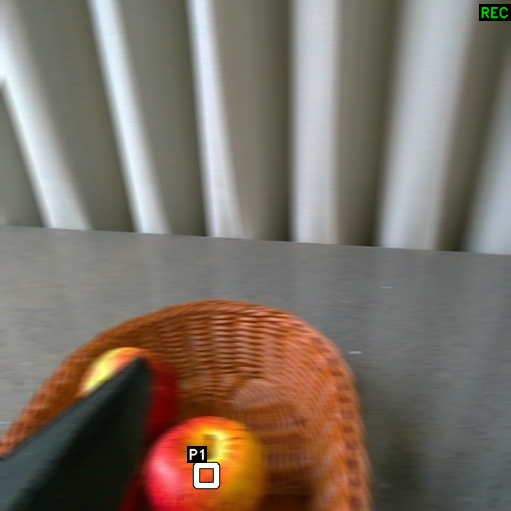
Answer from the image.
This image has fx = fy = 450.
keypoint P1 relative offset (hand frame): 0.056 meters to the left; 0.156 meters down; 0.088 meters forward
